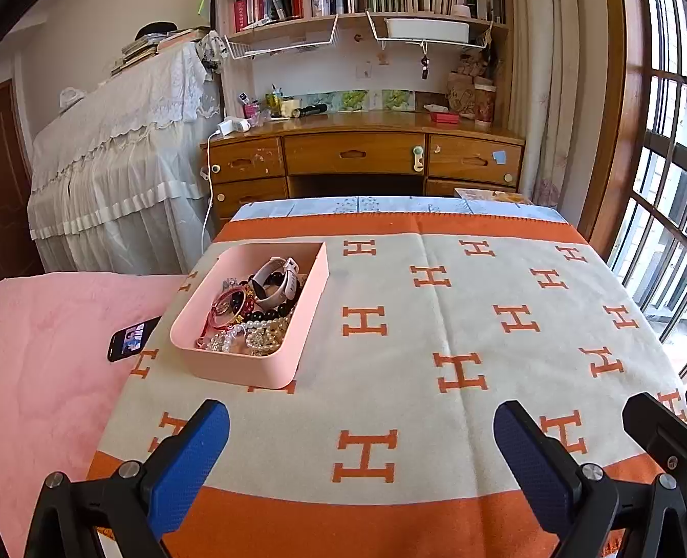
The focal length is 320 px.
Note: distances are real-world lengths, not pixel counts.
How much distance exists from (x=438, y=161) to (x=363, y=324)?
0.855 meters

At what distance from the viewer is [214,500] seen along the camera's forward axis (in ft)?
0.606

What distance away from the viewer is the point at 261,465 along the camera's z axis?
21.1cm

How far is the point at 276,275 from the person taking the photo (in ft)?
1.281

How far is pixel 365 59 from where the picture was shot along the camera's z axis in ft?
4.076

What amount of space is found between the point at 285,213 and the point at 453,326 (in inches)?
15.19

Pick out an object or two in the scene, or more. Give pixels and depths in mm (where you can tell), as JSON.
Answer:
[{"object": "pink bedding", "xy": [27, 367]}, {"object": "pink box", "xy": [237, 367], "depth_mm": 258}, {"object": "wooden desk", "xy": [360, 157], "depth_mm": 1035}, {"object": "black phone", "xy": [130, 339], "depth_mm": 531}]

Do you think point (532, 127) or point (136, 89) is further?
point (136, 89)

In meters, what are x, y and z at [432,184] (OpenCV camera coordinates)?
(0.307, -0.338, 1.041)

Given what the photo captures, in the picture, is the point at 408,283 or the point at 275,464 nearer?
the point at 275,464

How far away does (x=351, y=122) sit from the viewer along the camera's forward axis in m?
1.056

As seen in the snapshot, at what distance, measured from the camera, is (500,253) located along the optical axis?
42.3 cm

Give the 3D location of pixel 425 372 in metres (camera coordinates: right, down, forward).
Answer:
(0.075, 0.085, 0.272)

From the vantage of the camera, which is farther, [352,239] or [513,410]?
[352,239]

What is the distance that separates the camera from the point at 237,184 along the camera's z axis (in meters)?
1.158

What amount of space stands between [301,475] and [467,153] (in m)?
1.044

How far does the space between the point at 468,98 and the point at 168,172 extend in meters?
1.276

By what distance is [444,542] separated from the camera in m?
0.149
